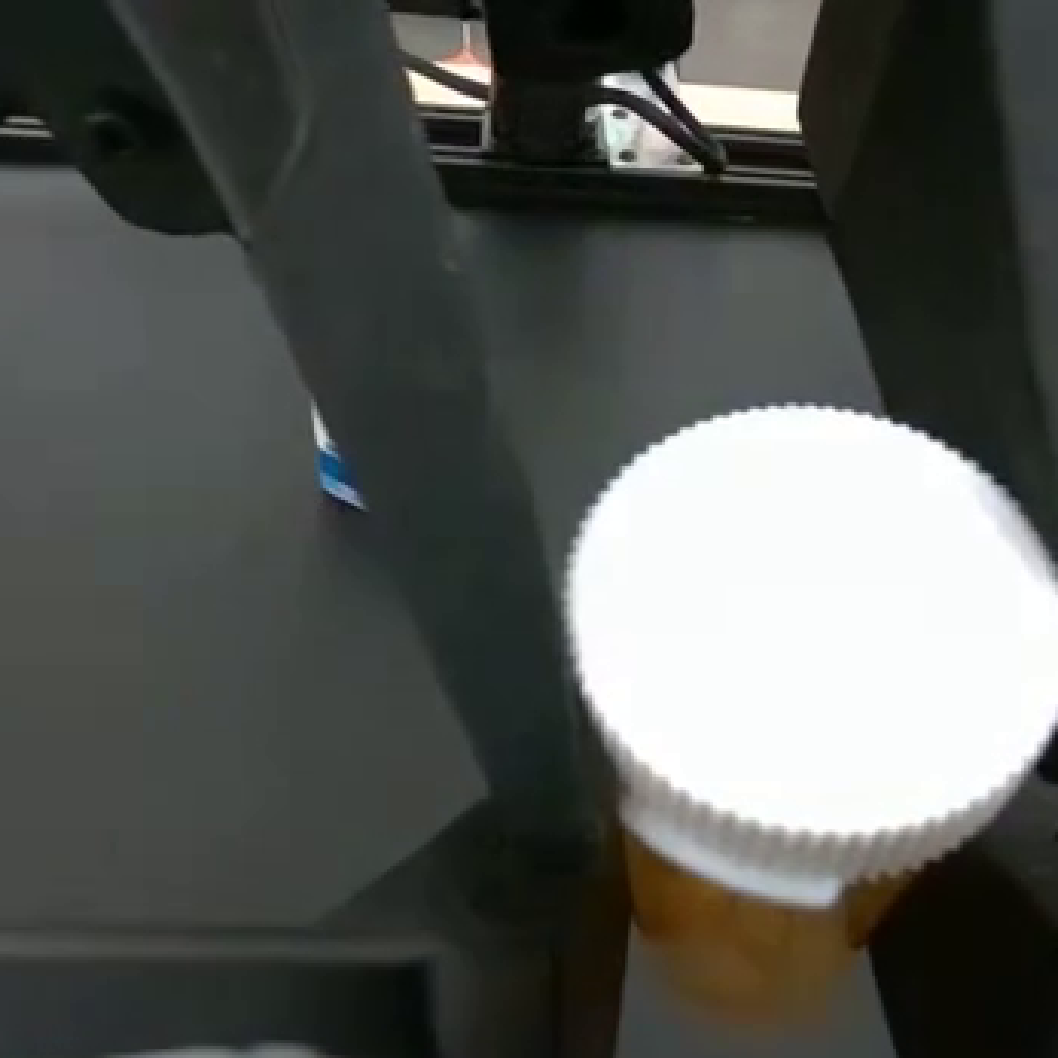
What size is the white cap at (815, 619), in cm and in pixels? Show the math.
Real size ≈ 2.8 cm
Endpoints: (749, 410), (896, 872)
Size in pixels = √((896 − 749)² + (872 − 410)²) = 485 px
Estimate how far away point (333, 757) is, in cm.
27.1
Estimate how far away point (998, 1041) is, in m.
0.07
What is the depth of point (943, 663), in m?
0.05
